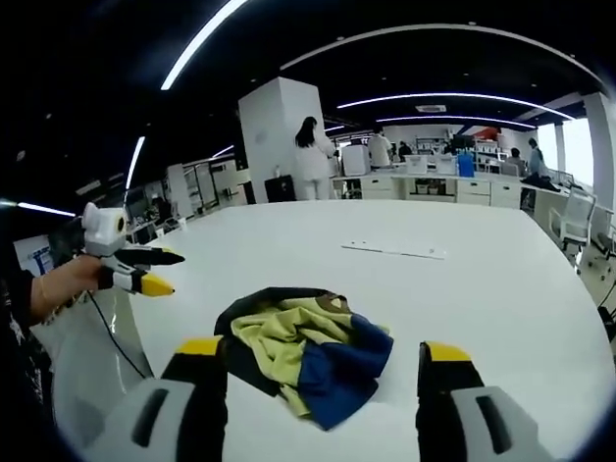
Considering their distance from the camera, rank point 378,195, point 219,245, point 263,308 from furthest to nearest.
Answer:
1. point 378,195
2. point 219,245
3. point 263,308

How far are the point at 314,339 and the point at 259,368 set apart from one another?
0.314ft

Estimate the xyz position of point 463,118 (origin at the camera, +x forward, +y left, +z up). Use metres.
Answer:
(4.322, -4.673, 3.629)

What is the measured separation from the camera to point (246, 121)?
302.8cm

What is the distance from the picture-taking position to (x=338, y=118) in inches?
215.42

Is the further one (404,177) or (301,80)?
(301,80)

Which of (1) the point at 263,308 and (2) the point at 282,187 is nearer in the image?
(1) the point at 263,308

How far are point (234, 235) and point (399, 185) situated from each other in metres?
2.293

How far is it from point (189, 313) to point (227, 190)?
643.9cm

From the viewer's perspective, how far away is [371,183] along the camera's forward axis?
234.8cm

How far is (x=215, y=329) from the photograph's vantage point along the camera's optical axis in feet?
1.060

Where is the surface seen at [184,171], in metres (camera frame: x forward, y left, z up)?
(5.457, 3.843, 1.925)

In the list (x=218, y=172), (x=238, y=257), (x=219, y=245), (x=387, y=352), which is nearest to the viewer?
(x=387, y=352)

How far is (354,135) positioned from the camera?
6.026 metres

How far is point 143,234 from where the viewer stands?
372.8cm

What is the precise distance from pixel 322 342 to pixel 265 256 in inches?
17.04

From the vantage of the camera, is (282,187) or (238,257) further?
(282,187)

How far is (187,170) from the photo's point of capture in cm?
553.2

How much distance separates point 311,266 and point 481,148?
6.310m

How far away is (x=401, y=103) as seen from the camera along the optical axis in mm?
4810

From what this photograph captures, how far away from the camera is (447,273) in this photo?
37.1cm

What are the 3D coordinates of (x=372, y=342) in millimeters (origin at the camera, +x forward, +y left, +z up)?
(206, -74, -129)

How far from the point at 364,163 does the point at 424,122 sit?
4.888 meters
